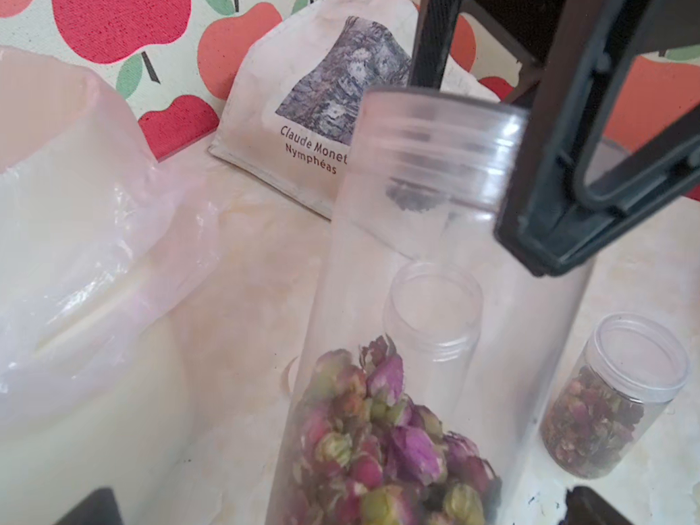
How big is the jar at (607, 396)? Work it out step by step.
True size ≈ 12.6 cm
Edges: (557, 463), (662, 326)
Size in the image = sqrt((662 - 557)^2 + (463 - 326)^2) = 173 px
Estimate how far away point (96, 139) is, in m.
0.20
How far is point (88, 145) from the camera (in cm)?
19.3
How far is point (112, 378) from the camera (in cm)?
19.7
